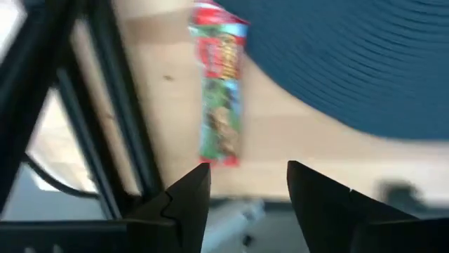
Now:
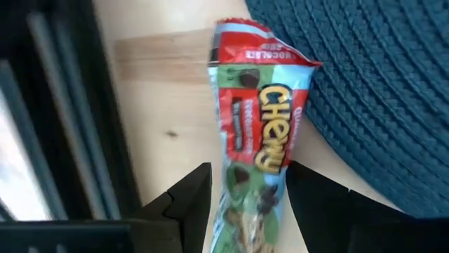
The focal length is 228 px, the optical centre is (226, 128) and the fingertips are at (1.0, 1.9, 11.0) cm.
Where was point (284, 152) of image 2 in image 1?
[235, 69]
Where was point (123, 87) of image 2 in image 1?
[131, 51]
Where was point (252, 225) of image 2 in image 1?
[221, 115]
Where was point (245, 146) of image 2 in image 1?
[215, 68]
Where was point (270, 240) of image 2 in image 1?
[235, 127]
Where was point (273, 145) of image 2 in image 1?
[229, 66]
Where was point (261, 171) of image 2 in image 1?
[224, 80]
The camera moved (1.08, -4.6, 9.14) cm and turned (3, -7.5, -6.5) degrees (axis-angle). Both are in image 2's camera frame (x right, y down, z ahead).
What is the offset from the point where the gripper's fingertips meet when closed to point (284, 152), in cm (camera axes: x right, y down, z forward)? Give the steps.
Same point in image 1: (235, 69)
Lens distortion: small
Without the rotation = (235, 69) rotated by (-3, 7.5, 6.5) degrees = (271, 84)
Shift in y = 84 − 152 = -68 px
Pixels from centre = 84 − 128 = -44 px
Depth = (focal length × move down − pixels from centre × move ahead) / shift = (228 × (-4.6) − (-44) × 9.14) / (-68) = (-1048.8 − (-402.16)) / (-68) = -646.64 / (-68) = 9.5 cm
Right of the camera = (x − centre x) × depth / focal length = (284 − 226) × 9.5 / 228 = 2.4 cm
Down from the camera = (y − centre y) × depth / focal length = (152 − 128) × 9.5 / 228 = 1.0 cm
Offset = (right, down, depth) − fingertips = (2.4, 1.0, 9.5) − (1.0, 1.9, 11.0) = (1.4, -0.9, -1.5) cm
If I closed now, would that point be between the fingertips? maybe
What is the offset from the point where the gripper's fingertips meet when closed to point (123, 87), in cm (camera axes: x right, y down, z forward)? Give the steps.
Same point in image 1: (131, 51)
Lens distortion: small
Without the rotation = (131, 51) rotated by (-3, 7.5, 6.5) degrees = (174, 59)
Shift in x = 174 − 123 = 51 px
Pixels from centre = 174 − 226 = -52 px
Depth = (focal length × move right − pixels from centre × move ahead) / shift = (228 × 1.08 − (-52) × 9.14) / 51 = (246.24 − (-475.28)) / 51 = 721.52 / 51 = 14.1 cm
Right of the camera = (x − centre x) × depth / focal length = (123 − 226) × 14.1 / 228 = -6.4 cm
Down from the camera = (y − centre y) × depth / focal length = (87 − 128) × 14.1 / 228 = -2.5 cm
Offset = (right, down, depth) − fingertips = (-6.4, -2.5, 14.1) − (1.0, 1.9, 11.0) = (-7.4, -4.4, 3.1) cm
If I closed now, would that point be between the fingertips? no
